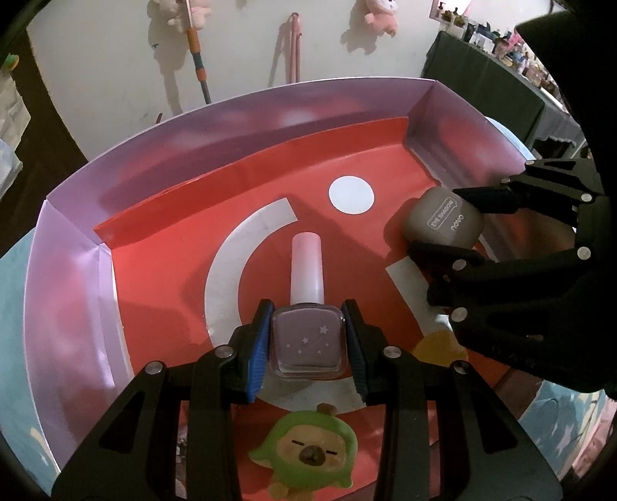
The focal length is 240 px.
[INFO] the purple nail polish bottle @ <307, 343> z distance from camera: 9.8 cm.
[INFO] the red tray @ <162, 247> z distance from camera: 14.0 cm.
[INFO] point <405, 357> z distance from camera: 7.1 cm.
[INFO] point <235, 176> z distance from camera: 14.5 cm.
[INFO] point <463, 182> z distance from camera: 17.1 cm.
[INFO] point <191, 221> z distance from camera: 14.8 cm.
